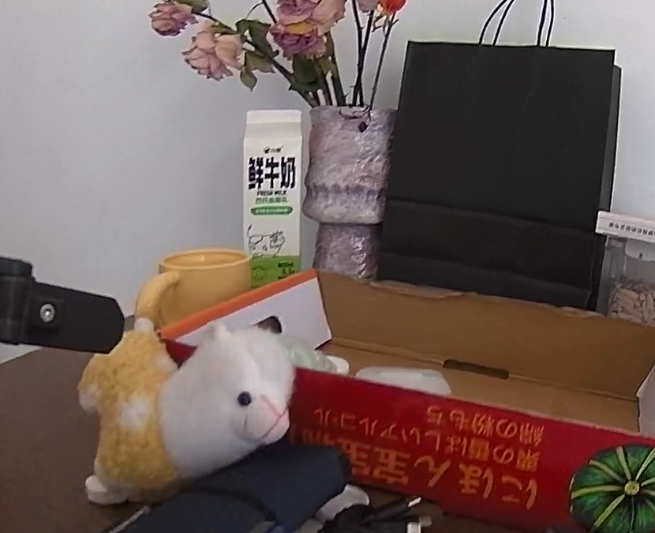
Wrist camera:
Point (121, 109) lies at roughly 1113 mm from the camera.
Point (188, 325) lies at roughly 386 mm from the camera.
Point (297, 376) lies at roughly 314 mm from the camera.
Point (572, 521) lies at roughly 260 mm from the camera.
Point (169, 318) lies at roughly 554 mm from the camera.
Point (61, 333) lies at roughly 163 mm from the camera.
